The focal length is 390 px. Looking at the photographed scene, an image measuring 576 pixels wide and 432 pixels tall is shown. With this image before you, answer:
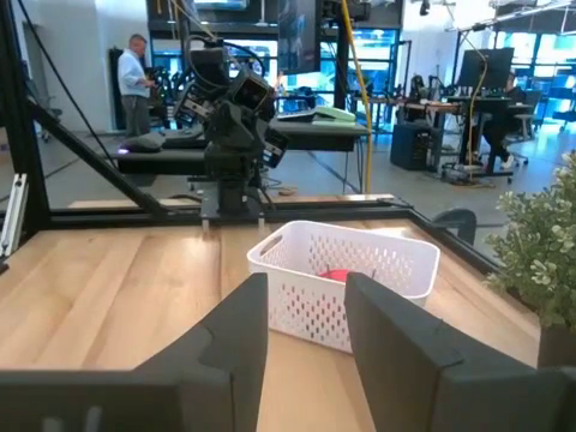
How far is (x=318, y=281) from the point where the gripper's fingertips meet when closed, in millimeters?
276

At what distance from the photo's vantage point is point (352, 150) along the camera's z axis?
1084 mm

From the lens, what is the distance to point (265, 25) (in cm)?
449.4

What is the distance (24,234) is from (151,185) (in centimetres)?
45.4

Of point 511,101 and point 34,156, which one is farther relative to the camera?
point 511,101

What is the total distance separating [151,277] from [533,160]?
16.956 feet

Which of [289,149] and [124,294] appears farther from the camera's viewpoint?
[289,149]

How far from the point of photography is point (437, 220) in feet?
2.369

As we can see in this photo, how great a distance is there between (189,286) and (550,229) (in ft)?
1.357

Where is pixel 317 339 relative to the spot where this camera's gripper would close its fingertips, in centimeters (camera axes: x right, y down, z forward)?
(2.4, 11.0, 30.1)

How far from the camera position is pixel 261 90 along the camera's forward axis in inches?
22.63

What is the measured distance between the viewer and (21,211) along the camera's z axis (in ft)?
2.103

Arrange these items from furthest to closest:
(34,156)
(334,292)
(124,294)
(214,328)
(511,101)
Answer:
(511,101)
(34,156)
(124,294)
(334,292)
(214,328)

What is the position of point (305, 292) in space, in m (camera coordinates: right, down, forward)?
(0.017, 0.077, 0.394)

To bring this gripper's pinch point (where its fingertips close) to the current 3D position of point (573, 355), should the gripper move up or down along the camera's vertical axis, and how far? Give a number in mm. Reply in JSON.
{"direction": "down", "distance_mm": 99}

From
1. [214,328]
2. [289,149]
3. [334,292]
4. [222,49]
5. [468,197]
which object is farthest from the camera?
[468,197]

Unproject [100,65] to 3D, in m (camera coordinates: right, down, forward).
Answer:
(-2.392, -1.917, 4.855)

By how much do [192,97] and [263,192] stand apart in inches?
12.63

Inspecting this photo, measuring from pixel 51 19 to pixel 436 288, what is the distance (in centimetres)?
575.9

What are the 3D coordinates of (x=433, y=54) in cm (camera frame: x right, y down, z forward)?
(166.5, -184.7, 450.1)

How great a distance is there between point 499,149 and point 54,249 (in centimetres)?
451.3

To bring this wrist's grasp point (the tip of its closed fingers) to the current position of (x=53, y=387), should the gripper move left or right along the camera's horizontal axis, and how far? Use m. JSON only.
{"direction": "left", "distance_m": 0.028}

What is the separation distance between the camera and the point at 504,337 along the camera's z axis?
1.440 feet

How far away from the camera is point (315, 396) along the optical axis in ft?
1.140

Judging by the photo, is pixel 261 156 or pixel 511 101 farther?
pixel 511 101

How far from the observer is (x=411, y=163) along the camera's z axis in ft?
15.314

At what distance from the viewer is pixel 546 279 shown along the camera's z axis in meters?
0.289
